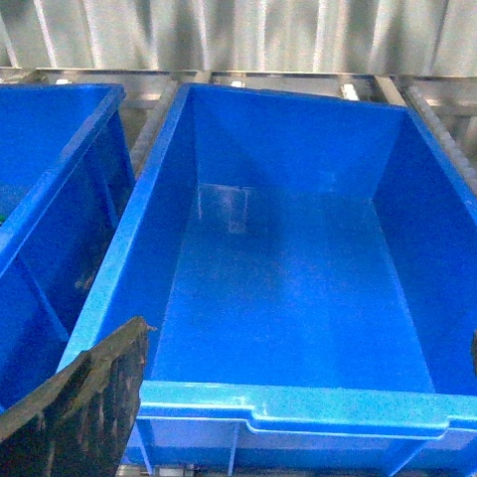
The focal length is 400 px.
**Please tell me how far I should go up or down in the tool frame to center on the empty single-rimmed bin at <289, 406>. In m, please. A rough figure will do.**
Down: 0.12 meters.

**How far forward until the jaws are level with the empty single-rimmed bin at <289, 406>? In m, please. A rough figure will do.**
0.07 meters.

